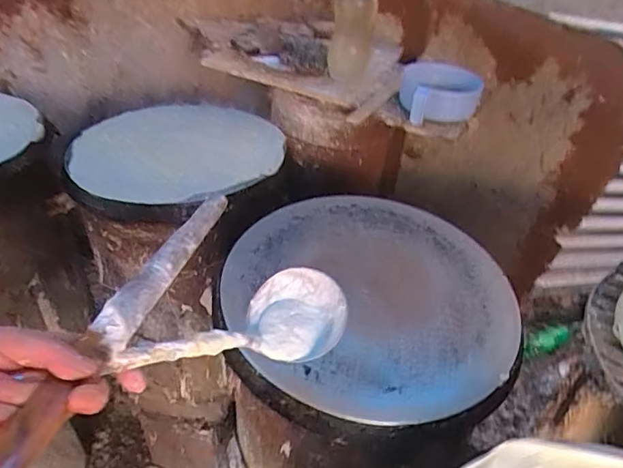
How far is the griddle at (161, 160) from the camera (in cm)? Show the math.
Endpoints: (64, 161), (285, 147)
True size: about 39.6 cm
Size in the image = sqrt((285 - 64)^2 + (161 - 147)^2) = 221 px
Focal length: about 510 px
Depth = focal length * true size / size in the image = 510 * 39.6 / 221 = 91.4 cm
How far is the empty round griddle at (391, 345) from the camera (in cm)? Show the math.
Endpoints: (219, 315), (521, 315)
True size: about 38.7 cm
Size in the image = 521 - 219 = 302 px
Depth = focal length * true size / size in the image = 510 * 38.7 / 302 = 65.4 cm
